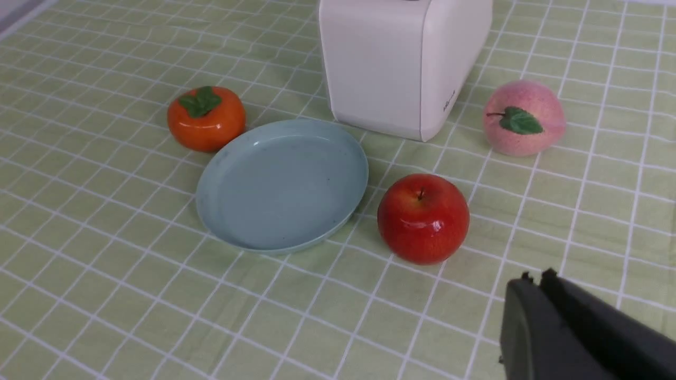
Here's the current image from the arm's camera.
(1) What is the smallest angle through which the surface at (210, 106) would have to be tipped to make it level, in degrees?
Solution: 14°
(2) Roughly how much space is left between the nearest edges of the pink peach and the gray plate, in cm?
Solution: 12 cm
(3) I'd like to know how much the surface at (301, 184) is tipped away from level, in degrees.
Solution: 1°
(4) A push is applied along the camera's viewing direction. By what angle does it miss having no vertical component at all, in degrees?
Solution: 48°
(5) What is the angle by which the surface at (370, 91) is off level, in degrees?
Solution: 89°
